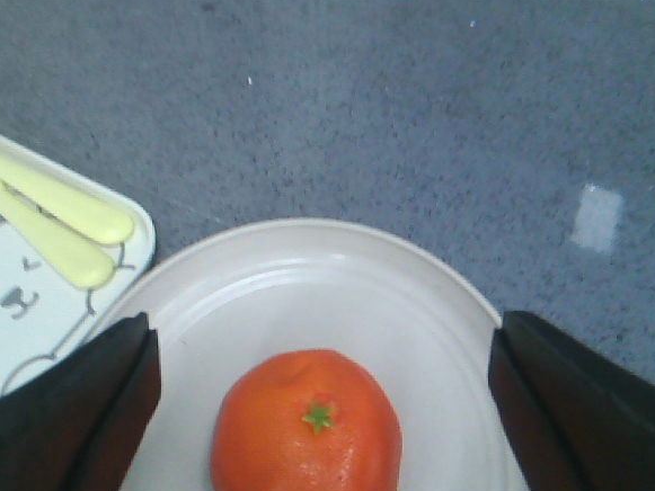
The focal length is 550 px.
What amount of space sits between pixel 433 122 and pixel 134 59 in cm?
21.4

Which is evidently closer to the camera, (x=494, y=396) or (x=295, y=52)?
(x=494, y=396)

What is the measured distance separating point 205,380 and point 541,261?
185 millimetres

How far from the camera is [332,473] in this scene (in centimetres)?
18.8

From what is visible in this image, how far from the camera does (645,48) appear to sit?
418 millimetres

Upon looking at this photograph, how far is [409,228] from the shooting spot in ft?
1.027

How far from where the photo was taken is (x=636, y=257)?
30.7 centimetres

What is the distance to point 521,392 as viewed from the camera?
0.338 feet

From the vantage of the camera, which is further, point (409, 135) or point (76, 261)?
point (409, 135)

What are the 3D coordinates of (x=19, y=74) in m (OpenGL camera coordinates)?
(-0.209, 0.116, -0.376)

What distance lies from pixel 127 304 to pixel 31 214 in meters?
0.093

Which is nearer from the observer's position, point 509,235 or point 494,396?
point 494,396

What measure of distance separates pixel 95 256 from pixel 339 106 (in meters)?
0.183

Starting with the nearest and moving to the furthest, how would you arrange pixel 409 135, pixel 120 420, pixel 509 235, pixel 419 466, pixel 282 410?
1. pixel 120 420
2. pixel 282 410
3. pixel 419 466
4. pixel 509 235
5. pixel 409 135

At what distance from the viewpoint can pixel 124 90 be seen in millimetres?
370

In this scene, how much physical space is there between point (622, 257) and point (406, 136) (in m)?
0.143

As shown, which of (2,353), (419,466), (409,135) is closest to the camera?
(419,466)

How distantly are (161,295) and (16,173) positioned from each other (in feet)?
0.400

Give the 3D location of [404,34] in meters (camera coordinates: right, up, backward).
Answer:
(0.059, 0.162, -0.422)

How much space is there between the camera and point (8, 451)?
0.067 meters

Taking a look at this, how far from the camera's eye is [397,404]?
0.827 ft

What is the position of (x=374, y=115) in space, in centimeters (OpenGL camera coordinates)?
(3.2, 8.7, -36.7)

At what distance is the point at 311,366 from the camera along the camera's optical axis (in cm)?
20.5
